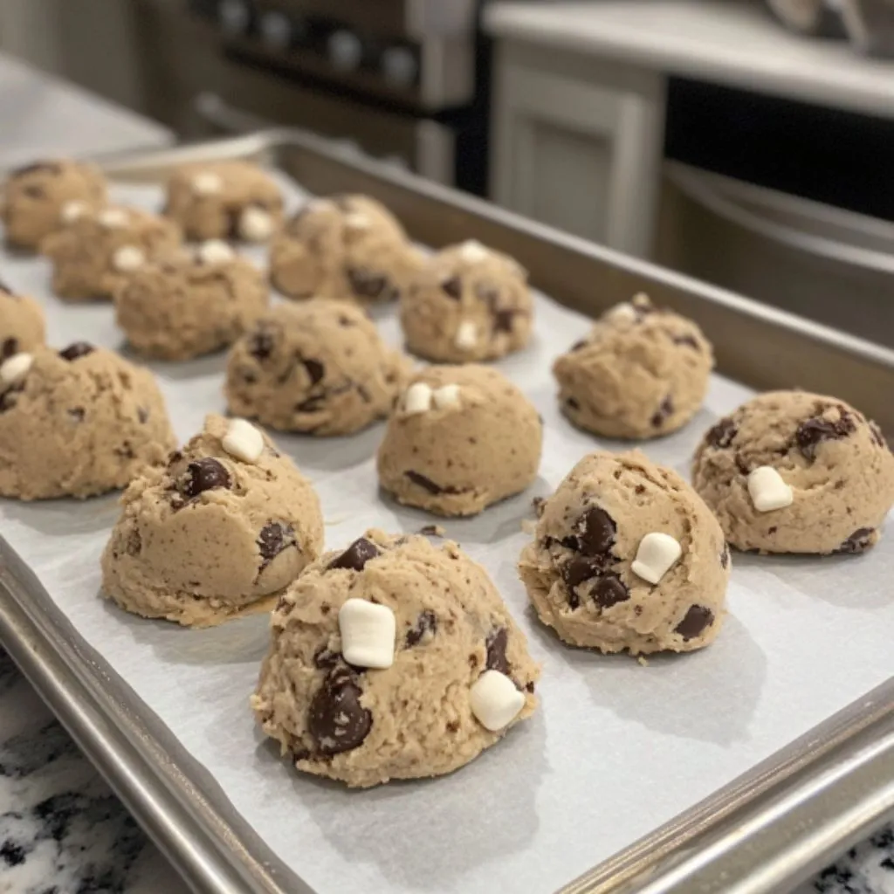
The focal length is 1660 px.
(1) What distance separates the chocolate chip at pixel x=338, y=713 from pixel x=810, y=618? [cm] Number only.
Solution: 10.7
(2) For this image, determine the depth of the chocolate chip at pixel x=338, y=713. [cm] Number only.
Solution: 28.9
(3) Work out how far the scooped cookie dough at pixel x=394, y=664 is from the camera's viewpoint. [cm] Number only.
Solution: 29.4
(4) Depth ordering question: the white marshmallow piece at pixel x=367, y=634 in front of pixel x=257, y=476 relative to the camera?
Solution: Yes
